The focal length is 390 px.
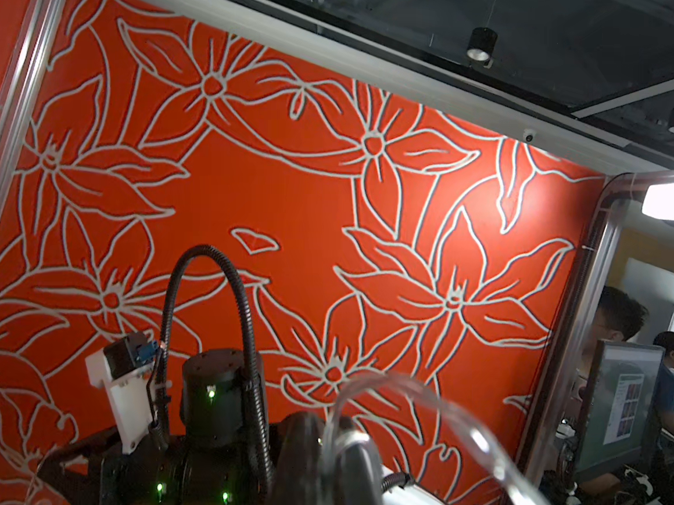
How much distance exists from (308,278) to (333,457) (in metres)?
0.610

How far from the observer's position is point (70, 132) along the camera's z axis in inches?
25.21

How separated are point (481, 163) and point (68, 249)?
73.2cm

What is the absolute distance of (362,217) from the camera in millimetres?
687

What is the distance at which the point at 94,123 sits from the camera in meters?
0.641

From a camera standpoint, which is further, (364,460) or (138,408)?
(138,408)

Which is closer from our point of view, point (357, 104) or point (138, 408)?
point (138, 408)

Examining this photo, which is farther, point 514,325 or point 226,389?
point 514,325

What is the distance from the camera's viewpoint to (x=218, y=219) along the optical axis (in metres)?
0.672

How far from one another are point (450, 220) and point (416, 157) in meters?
0.122

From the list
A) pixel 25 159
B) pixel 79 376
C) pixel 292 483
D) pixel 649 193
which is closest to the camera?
pixel 292 483

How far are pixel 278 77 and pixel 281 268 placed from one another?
0.310 metres

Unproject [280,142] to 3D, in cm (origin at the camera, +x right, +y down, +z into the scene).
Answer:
(-9.8, -18.1, 66.3)

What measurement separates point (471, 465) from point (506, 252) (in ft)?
1.215

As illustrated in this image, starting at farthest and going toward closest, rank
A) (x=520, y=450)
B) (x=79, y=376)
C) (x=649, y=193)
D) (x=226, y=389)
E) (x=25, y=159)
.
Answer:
(x=520, y=450) > (x=79, y=376) > (x=25, y=159) > (x=649, y=193) > (x=226, y=389)

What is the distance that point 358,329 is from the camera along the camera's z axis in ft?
2.335

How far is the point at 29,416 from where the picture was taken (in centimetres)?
69.5

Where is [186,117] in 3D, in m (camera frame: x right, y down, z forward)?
(-0.259, -0.219, 0.648)

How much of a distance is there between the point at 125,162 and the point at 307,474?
2.295 feet

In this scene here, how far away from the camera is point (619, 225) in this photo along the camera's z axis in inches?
27.68

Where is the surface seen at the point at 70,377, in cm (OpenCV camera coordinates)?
(-46.4, 20.1, 69.1)

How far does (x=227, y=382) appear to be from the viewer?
1.176 feet

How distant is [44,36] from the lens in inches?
23.96
